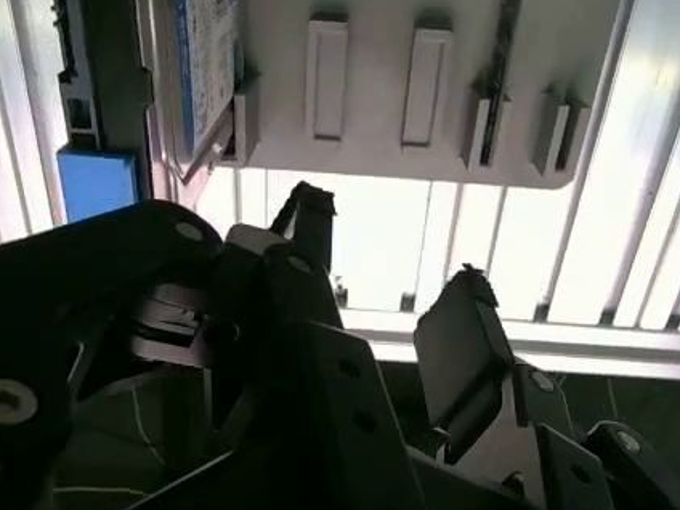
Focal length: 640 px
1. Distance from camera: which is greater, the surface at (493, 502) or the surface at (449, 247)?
the surface at (449, 247)
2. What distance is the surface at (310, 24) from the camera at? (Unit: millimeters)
approximately 285 millimeters
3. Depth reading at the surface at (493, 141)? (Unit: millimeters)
approximately 290 millimeters
